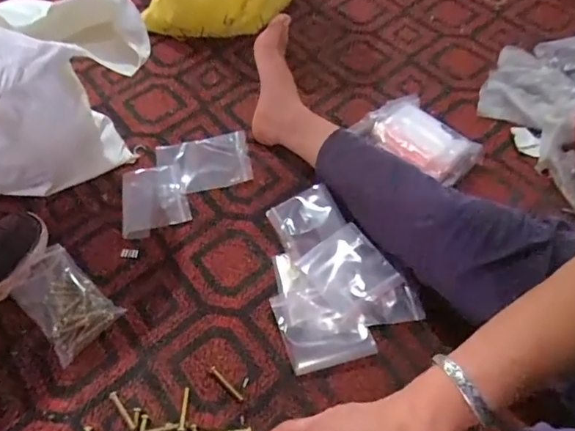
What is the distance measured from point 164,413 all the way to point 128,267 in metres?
0.203

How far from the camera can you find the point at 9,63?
41.5 centimetres

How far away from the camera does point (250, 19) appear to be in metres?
0.883

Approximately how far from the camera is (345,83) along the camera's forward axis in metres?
0.807

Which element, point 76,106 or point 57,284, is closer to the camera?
point 57,284

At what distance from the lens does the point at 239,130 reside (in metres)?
0.730

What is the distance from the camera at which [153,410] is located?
529mm

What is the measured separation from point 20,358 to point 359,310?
1.403 feet

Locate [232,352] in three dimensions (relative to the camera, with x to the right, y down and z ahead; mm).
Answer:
(-69, 172, 569)

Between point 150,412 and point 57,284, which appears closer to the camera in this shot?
point 150,412

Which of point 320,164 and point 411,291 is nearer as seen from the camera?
point 411,291

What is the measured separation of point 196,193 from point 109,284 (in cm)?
18.6

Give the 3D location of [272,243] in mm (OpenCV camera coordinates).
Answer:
(-22, 40, 646)

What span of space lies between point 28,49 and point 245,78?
457 mm

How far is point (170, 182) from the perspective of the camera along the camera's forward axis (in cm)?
68.7

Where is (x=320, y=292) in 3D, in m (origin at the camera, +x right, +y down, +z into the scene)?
(0.041, 0.098, 0.580)

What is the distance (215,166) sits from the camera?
0.715 metres

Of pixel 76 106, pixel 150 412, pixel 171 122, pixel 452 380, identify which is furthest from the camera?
pixel 171 122

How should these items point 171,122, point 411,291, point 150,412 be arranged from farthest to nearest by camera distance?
point 171,122 > point 411,291 > point 150,412

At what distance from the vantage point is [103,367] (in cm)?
55.0

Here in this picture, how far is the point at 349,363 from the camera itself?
1.830ft

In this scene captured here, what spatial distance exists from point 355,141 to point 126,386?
1.490 feet

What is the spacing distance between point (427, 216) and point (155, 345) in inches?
14.95
